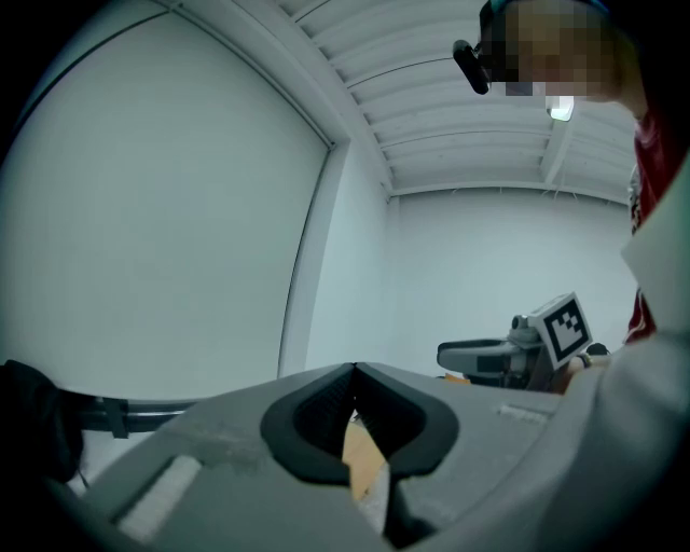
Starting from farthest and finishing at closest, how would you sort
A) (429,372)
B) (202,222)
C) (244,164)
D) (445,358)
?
(429,372), (244,164), (202,222), (445,358)

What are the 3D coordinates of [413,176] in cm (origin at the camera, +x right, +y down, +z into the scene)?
(83.6, -126.7, 179.2)

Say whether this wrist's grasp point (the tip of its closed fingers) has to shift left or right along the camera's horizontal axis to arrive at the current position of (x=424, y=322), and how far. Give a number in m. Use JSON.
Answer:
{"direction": "right", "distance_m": 0.768}

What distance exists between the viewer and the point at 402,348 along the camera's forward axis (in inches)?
60.87

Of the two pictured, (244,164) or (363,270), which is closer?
(244,164)

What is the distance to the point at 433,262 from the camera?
1627mm

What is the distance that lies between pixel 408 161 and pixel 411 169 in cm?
13.9

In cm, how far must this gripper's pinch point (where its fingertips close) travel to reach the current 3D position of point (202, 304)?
78.6

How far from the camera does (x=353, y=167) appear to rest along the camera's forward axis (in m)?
1.259

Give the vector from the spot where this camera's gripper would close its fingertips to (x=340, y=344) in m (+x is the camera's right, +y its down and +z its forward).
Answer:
(-0.059, 0.427, 0.978)

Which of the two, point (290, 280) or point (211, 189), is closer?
point (211, 189)

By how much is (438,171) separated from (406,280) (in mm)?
1399

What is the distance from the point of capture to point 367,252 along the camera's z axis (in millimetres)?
1452

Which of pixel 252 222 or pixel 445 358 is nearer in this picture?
pixel 445 358

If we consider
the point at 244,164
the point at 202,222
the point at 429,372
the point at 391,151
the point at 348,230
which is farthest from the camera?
the point at 391,151

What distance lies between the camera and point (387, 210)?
1.995 meters

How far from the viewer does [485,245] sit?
139.1 cm

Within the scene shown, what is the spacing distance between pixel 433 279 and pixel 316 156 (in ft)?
5.282

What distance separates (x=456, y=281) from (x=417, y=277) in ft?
1.327

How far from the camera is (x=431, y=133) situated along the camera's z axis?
3.932 ft

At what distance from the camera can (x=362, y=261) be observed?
1382 mm

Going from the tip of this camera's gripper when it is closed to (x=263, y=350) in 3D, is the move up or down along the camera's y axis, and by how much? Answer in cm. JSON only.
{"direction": "down", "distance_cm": 37.0}

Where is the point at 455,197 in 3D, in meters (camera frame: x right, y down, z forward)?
(1.312, -0.952, 1.653)

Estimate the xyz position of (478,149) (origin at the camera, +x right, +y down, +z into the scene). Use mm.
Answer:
(1379, -1341, 1172)

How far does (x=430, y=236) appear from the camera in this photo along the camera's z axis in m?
1.708

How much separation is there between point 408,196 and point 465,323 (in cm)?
167.8

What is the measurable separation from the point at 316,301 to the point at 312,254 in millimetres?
302
